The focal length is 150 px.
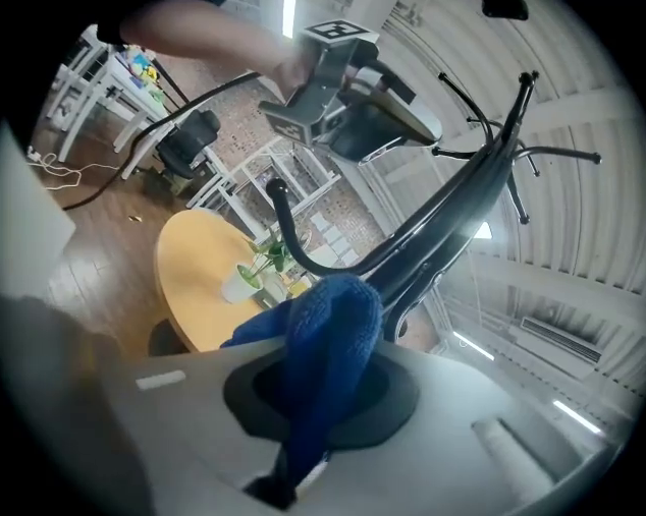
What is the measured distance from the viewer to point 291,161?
2436mm

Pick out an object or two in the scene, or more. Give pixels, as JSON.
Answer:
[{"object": "pole", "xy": [456, 213]}, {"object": "cloth", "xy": [328, 324]}]

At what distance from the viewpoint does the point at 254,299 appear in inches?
21.56

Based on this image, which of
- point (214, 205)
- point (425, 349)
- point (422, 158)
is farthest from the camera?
point (425, 349)

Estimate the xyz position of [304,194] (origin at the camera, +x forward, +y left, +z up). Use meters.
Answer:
(1.994, 0.258, 0.860)

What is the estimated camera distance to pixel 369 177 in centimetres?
245.4

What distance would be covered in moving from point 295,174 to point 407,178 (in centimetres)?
188.3

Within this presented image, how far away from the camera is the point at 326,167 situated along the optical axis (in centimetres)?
256.1

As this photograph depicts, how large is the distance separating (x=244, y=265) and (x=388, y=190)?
2600mm

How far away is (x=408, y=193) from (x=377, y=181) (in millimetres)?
580

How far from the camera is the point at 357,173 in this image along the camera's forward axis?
262.5cm

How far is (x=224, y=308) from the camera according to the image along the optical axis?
15.01 inches

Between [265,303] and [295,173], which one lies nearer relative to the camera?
[265,303]

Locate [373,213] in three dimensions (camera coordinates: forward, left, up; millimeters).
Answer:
(2810, -971, 865)

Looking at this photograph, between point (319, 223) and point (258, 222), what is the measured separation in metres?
1.081

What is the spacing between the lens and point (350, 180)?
2.633 m

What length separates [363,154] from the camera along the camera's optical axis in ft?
0.546

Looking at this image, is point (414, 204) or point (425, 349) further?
point (425, 349)
